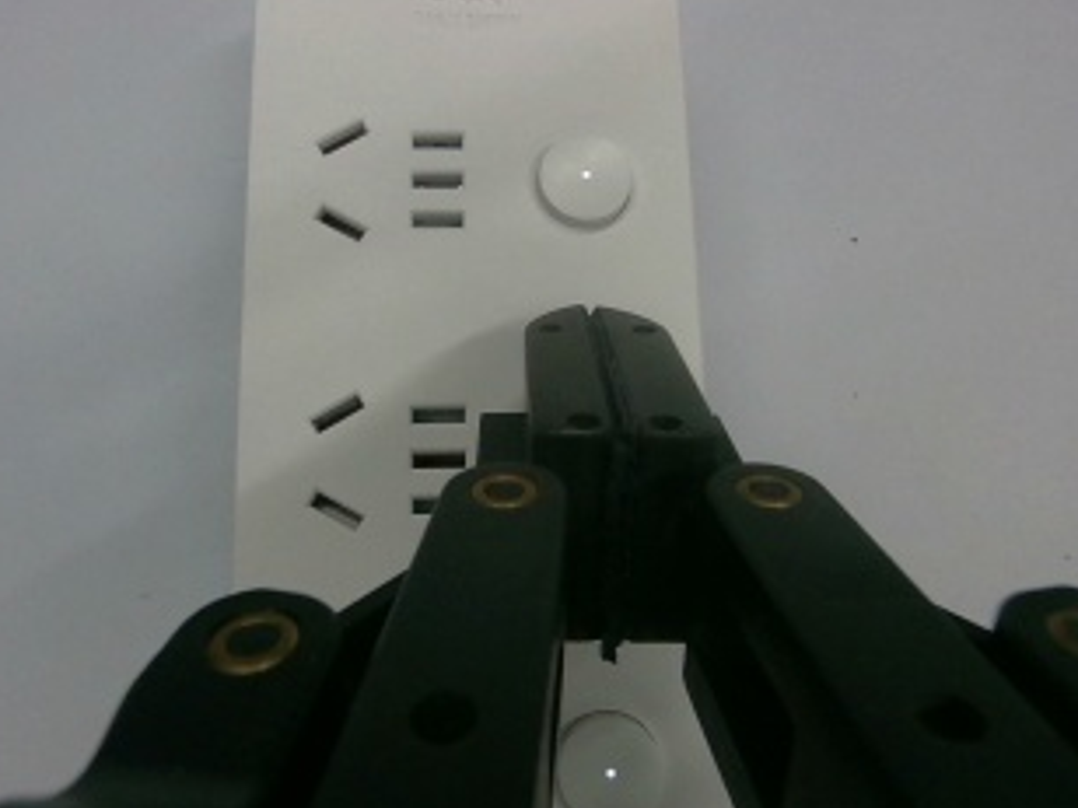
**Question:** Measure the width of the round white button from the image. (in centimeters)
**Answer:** 1.4 cm

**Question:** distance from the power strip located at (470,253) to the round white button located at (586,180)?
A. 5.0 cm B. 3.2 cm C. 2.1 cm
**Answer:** C. 2.1 cm

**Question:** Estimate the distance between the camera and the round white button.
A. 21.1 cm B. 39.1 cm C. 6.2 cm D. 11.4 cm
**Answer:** D. 11.4 cm

